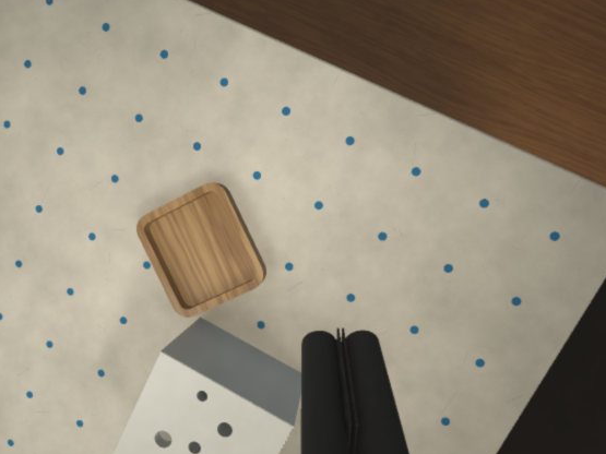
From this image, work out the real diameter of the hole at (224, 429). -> 1.1 centimetres
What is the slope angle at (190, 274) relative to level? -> 0 deg
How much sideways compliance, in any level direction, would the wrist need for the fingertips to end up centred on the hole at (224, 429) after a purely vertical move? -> 13.3 centimetres
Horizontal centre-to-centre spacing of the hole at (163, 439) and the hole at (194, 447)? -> 2.3 centimetres
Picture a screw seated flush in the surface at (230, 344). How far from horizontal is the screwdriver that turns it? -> 0 deg
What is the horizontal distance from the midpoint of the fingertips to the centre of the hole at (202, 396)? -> 12.6 centimetres
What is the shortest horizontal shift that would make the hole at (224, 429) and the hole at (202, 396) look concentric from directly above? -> 2.7 centimetres
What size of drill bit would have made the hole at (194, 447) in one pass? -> 0.9 centimetres
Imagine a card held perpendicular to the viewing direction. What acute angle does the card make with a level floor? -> 9 deg
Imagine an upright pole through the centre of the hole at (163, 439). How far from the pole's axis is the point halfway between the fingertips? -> 17.0 centimetres
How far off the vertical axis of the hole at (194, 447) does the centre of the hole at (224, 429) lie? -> 2.6 centimetres
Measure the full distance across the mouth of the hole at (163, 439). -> 1.3 centimetres
